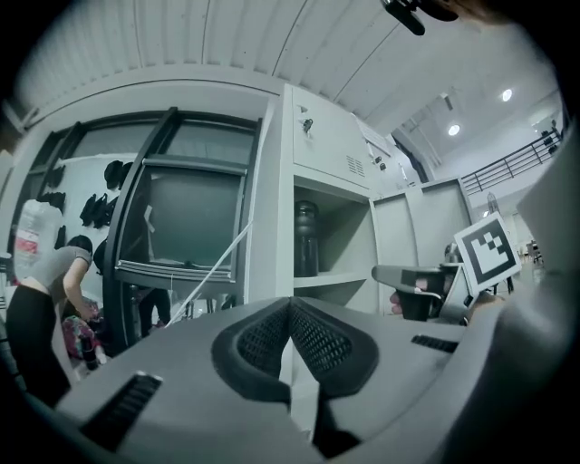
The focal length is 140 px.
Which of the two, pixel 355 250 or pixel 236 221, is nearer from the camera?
pixel 355 250

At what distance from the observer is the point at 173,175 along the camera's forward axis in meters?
0.90

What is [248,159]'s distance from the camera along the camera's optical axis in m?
1.27

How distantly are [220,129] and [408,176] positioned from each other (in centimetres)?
180.6

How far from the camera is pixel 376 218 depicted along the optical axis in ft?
1.20

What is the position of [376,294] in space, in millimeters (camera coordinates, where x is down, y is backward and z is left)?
(183, -336, -249)

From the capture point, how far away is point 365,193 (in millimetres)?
375

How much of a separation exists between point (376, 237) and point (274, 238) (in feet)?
0.93

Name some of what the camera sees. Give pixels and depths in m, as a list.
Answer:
- bottle [307,240]: 0.361 m

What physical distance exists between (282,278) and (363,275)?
291 mm

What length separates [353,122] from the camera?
1.656 ft

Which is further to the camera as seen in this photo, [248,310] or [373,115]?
[373,115]

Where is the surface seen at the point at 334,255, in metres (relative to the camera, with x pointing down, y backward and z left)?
(0.099, -0.533, -0.181)

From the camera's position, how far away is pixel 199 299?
771 millimetres

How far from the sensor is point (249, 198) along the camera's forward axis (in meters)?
1.00

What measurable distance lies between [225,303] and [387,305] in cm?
93.2

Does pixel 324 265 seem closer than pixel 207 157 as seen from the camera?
Yes

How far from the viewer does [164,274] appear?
0.70 meters
